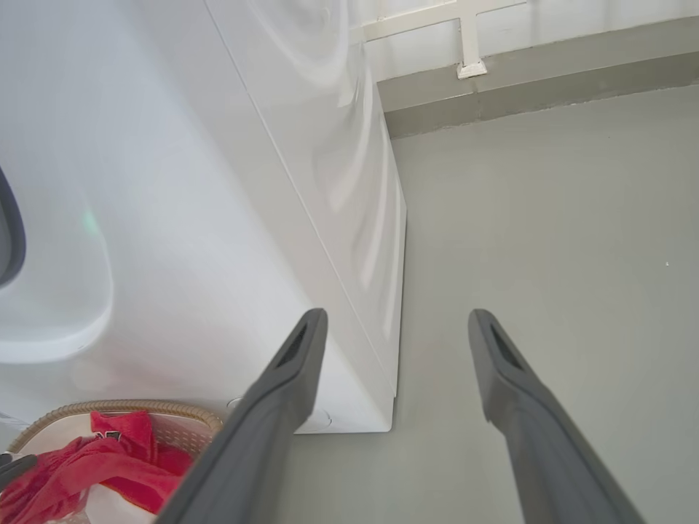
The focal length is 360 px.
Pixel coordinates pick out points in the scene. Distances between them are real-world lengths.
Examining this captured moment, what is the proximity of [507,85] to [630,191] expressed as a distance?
388 mm

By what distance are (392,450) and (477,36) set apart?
0.883m

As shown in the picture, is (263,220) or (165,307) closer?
(263,220)

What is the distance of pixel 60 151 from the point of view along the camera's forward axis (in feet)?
0.577

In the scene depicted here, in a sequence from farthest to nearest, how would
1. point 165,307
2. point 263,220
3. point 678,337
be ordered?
point 678,337 → point 165,307 → point 263,220

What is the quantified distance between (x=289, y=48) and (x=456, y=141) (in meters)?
0.651

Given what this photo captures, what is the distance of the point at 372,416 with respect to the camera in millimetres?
358

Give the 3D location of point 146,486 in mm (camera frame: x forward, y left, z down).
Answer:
(313, 171, 190)

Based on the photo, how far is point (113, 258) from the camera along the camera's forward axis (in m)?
0.225

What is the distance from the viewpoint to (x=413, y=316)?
516mm

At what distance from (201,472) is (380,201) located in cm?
42.4

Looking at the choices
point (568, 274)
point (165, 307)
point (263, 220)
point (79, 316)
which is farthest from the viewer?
point (568, 274)

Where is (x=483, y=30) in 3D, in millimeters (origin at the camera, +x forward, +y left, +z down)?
(885, -347, -604)

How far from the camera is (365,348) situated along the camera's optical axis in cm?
33.4

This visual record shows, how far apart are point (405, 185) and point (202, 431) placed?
1.883 feet

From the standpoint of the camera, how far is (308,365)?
0.084 metres

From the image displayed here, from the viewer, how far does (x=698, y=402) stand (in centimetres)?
32.2

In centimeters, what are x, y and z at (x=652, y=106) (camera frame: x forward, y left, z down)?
(67.5, -63.8, -33.0)

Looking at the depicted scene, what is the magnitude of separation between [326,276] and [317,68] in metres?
0.169

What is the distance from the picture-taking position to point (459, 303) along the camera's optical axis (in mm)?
507

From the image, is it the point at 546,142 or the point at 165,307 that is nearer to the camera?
the point at 165,307

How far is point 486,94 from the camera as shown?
79.3cm

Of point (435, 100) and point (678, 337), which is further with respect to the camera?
point (435, 100)
